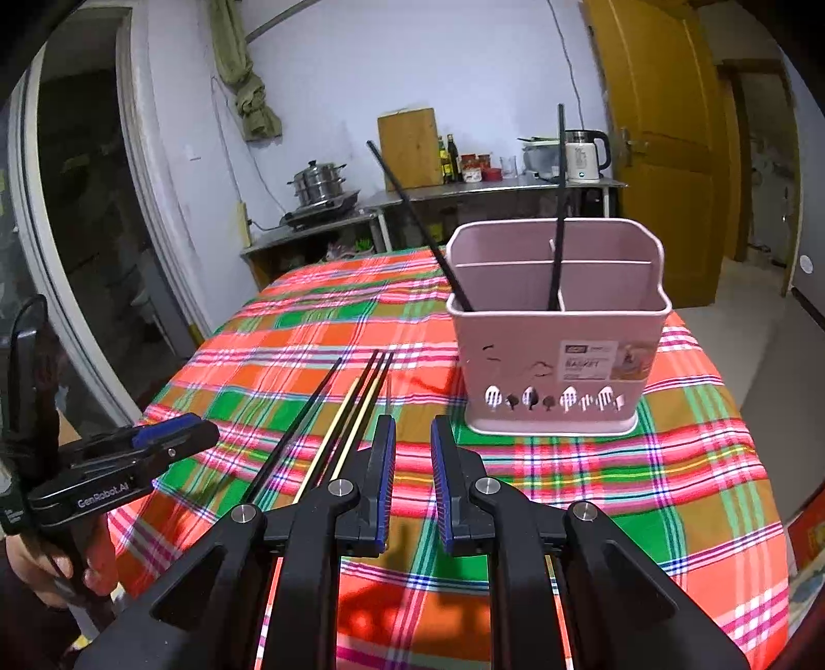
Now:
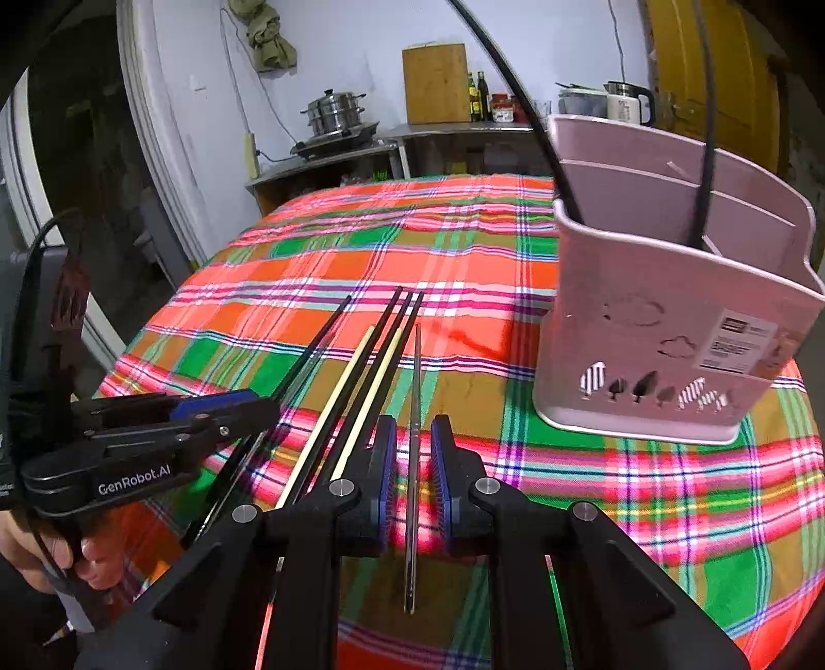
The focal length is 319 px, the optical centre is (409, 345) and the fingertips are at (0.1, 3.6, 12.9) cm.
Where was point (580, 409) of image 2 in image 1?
[494, 419]
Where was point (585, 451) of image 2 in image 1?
[498, 446]
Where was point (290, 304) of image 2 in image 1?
[296, 365]
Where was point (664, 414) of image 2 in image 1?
[555, 416]
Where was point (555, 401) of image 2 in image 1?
[476, 416]
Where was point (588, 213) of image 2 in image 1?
[473, 298]
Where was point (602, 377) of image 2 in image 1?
[499, 396]
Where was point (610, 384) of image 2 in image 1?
[507, 400]
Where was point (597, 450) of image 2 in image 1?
[508, 445]
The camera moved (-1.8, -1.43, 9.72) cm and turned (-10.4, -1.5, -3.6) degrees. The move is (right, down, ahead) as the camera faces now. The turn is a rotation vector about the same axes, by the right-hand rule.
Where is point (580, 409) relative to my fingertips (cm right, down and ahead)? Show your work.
Match in image 1: (494, 419)
Lens distortion: too large to triangulate
Depth ≈ 14.3 cm
Right of the camera ≈ 8.7 cm
Down from the camera ≈ 3.2 cm
Offset = (right, down, depth) - fingertips = (8.7, 3.2, 14.3) - (0.1, 3.6, 12.9) = (8.6, -0.4, 1.4) cm
Would the fingertips close on that exact spot? no
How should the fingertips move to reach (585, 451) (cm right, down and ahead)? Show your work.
Match in image 1: (498, 446)
Lens distortion: too large to triangulate
Depth ≈ 13.8 cm
Right of the camera ≈ 9.0 cm
Down from the camera ≈ 5.4 cm
Offset = (right, down, depth) - fingertips = (9.0, 5.4, 13.8) - (0.1, 3.6, 12.9) = (8.9, 1.8, 0.9) cm
Would the fingertips close on that exact spot? no
